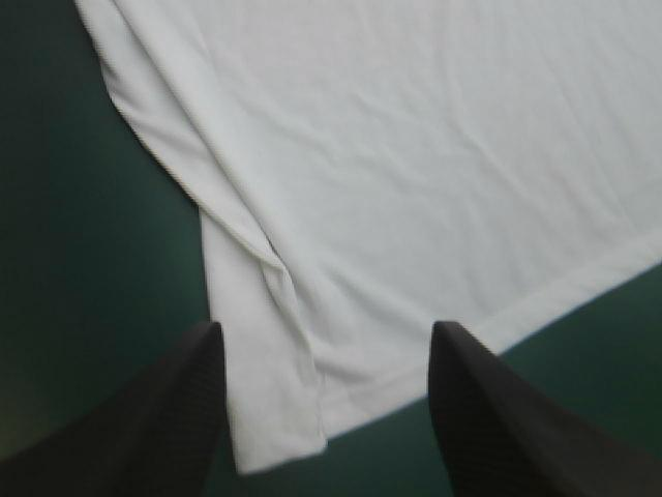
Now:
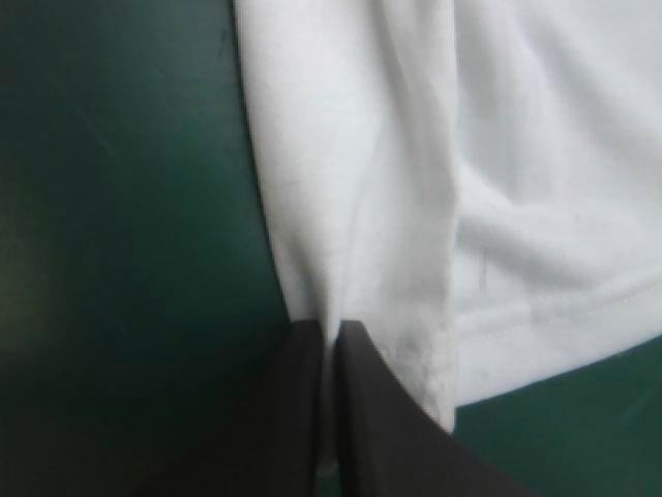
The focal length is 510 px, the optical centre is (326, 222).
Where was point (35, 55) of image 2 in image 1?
[136, 322]
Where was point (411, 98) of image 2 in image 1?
[281, 314]
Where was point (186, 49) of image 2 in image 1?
[190, 310]
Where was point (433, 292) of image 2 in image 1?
[300, 396]
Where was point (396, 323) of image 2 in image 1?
[285, 412]
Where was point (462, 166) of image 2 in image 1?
[307, 338]
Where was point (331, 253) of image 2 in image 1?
[252, 383]
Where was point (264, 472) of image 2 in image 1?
on the gripper
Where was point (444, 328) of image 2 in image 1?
[307, 412]
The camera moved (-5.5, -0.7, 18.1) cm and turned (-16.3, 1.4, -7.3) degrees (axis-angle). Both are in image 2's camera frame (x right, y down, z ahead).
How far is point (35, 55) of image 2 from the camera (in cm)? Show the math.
Same point in image 1: (136, 322)
Lens distortion: small
Without the rotation = (136, 322) rotated by (16.3, -1.4, 7.3) degrees = (121, 150)
Shift in y = 150 - 55 = 95 px
Pixels from centre = 150 - 222 = -72 px
Depth = (focal length * move down - pixels from centre * move ahead) / shift = (510 * (-0.7) - (-72) * 18.1) / 95 = (-357 - (-1303.2)) / 95 = 946.2 / 95 = 10.0 cm
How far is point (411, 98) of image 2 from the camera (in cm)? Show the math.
Same point in image 1: (281, 314)
Lens distortion: small
Without the rotation = (281, 314) rotated by (16.3, -1.4, 7.3) degrees = (267, 161)
Shift in x = 267 - 411 = -144 px
Pixels from centre = 267 - 326 = -59 px
Depth = (focal length * move right - pixels from centre * move ahead) / shift = (510 * (-5.5) - (-59) * 18.1) / (-144) = (-2805 - (-1067.9)) / (-144) = -1737.1 / (-144) = 12.1 cm
